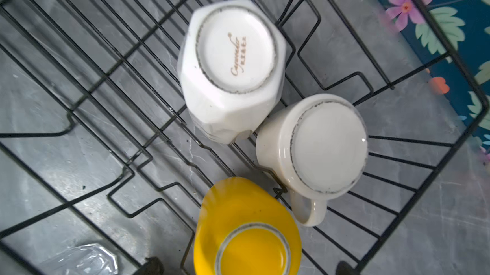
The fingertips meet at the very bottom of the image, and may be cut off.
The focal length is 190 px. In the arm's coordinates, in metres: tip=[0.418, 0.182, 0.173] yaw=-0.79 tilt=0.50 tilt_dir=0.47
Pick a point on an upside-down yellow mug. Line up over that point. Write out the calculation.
Upside-down yellow mug: at (240, 204)
Where the gripper would land: (235, 246)
Gap right in the picture ≈ 0.003 m
Gap up in the picture ≈ 0.023 m
Picture right, in the arm's axes = (cos(yaw), sin(yaw)) = (cos(-0.79), sin(-0.79)) = (0.704, -0.710)
Picture up, in the arm's axes = (-sin(yaw), cos(yaw)) = (0.710, 0.704)
Move = gap right × picture right + gap up × picture up = 0.003 × (0.704, -0.710) + 0.023 × (0.710, 0.704) = (0.018, 0.014) m
Target = tip + move = (0.418, 0.182) + (0.018, 0.014) = (0.436, 0.196) m
Distance to move = √(0.018² + 0.014²) = 0.023 m
Already lined up (within 0.02 m)? 0.023 ≥ 0.02, so no
